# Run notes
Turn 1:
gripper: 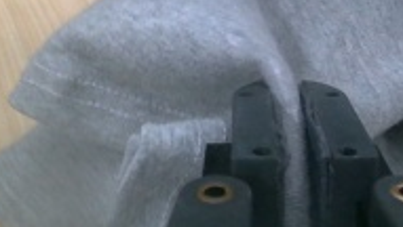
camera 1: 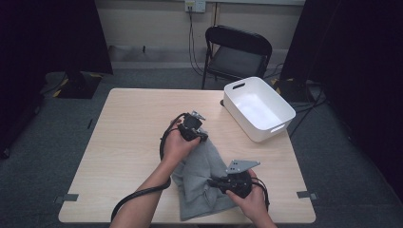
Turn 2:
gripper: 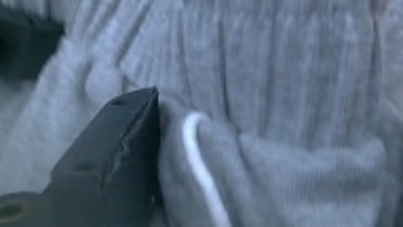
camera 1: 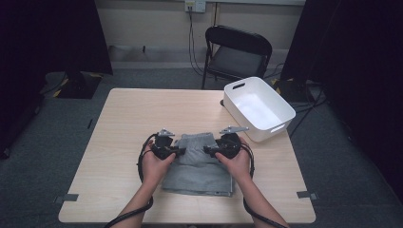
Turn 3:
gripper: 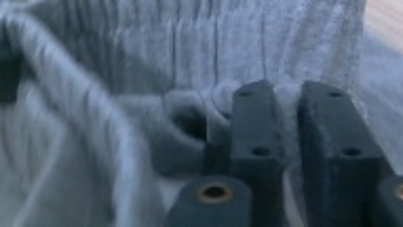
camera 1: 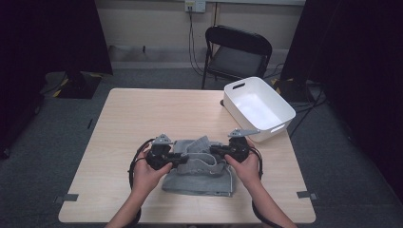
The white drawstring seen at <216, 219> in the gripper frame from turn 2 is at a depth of 0.086 m.
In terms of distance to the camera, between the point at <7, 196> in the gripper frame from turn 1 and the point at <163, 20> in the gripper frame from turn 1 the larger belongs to the point at <7, 196> in the gripper frame from turn 1.
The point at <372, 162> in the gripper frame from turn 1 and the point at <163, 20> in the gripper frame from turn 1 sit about 0.070 m from each other.
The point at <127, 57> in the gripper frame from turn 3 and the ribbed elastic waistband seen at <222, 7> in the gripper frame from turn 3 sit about 0.039 m from each other.
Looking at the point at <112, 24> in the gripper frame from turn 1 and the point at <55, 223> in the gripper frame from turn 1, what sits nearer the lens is the point at <112, 24> in the gripper frame from turn 1.
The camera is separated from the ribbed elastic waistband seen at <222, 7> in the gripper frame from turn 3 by 0.156 m.
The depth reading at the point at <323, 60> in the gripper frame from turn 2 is 0.084 m.
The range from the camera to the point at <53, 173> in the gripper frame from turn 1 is 0.186 m.
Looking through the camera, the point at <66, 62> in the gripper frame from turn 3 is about 0.130 m away.
